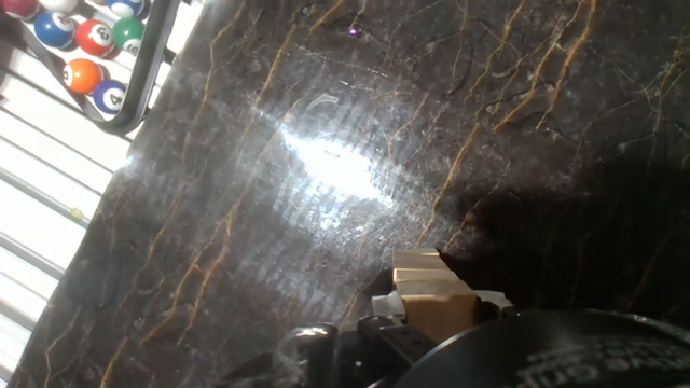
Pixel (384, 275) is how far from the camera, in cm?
Roughly 34.6 centimeters.
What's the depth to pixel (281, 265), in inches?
Roughly 13.8 inches.
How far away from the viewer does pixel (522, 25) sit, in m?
Roughly 0.337 meters.
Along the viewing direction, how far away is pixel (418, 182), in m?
Roughly 0.343 meters.
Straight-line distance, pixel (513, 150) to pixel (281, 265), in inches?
Roughly 7.2 inches.
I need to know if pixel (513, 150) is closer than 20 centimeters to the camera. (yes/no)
No.
